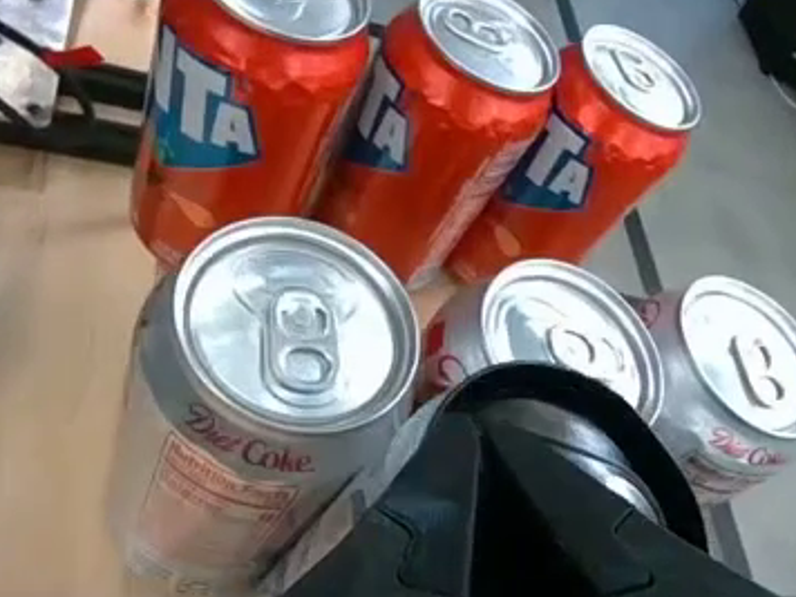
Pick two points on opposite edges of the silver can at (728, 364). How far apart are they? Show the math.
True size ≈ 6.0 cm
Opposite edges: (702, 281), (765, 479)
Apparent size = √((765 - 702)² + (479 - 281)²) = 208 px
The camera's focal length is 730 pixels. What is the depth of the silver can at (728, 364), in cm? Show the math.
Distance = focal length · true size / apparent size = 730 · 6.0 / 208 = 21.1 cm
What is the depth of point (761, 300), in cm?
22.6
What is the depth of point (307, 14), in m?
0.21
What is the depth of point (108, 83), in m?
0.48
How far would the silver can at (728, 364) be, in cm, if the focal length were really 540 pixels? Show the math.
Distance = focal length · true size / apparent size = 540 · 6.0 / 208 = 15.6 cm
